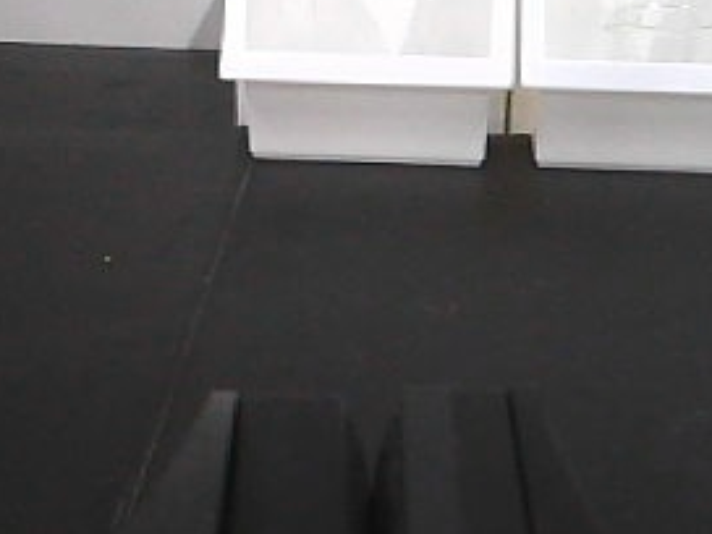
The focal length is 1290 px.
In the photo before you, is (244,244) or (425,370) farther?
(244,244)

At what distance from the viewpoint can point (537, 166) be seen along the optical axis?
69.2 centimetres

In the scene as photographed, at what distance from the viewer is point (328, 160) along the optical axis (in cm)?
69.2

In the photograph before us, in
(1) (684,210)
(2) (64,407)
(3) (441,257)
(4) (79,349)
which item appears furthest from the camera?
(1) (684,210)

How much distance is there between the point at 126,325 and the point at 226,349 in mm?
46

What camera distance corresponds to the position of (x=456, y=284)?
569 mm

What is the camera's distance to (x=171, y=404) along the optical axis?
0.478 metres

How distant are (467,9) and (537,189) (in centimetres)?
16.3

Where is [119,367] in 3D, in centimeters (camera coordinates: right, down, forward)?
(-9.0, 3.8, 49.9)

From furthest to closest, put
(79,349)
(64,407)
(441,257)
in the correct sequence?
(441,257)
(79,349)
(64,407)

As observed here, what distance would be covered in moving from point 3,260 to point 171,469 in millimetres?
494

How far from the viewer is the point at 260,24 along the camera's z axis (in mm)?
677

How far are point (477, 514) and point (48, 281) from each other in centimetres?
48.8

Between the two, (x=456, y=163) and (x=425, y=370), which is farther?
(x=456, y=163)

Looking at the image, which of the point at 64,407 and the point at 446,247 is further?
the point at 446,247

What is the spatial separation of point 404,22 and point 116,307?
0.355 meters

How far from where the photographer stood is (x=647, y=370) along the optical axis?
506 millimetres

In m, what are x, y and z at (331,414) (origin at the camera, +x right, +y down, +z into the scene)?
(-0.002, 0.013, 0.113)

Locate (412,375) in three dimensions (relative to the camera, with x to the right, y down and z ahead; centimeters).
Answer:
(2.2, 4.1, 50.0)

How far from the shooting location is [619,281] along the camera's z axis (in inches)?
22.51

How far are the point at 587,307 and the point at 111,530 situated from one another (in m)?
0.230

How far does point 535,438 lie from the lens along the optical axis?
10.7 cm

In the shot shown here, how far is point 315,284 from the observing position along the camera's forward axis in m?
0.567
